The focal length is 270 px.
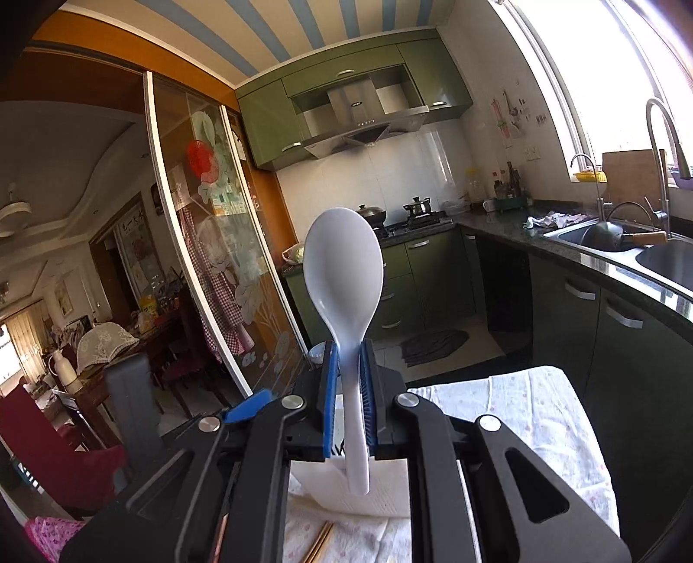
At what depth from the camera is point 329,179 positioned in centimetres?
219.9

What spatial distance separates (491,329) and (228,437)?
1780mm

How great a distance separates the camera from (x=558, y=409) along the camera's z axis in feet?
0.89

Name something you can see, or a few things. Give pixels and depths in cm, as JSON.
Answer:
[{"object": "white spoon", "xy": [344, 277], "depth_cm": 13.7}]

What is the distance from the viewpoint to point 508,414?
0.32 metres

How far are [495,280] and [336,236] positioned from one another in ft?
4.47

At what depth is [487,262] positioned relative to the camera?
1305 millimetres

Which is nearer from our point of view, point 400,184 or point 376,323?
point 376,323

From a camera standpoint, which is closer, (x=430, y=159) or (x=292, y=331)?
(x=292, y=331)

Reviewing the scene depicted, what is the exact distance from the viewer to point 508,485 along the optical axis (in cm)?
4.1

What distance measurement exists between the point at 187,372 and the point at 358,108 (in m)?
2.32

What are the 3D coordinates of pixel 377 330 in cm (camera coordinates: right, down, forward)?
(25.0, 33.4, 197.5)

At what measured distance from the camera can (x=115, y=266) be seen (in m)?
2.94

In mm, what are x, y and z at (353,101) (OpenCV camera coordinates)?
(70, -1409, 1688)

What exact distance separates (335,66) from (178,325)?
7.923ft

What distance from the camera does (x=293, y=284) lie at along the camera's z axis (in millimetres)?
1910

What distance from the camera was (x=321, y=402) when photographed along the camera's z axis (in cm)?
8.4

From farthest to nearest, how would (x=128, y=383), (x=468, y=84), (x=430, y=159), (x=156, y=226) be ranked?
(x=156, y=226)
(x=430, y=159)
(x=468, y=84)
(x=128, y=383)
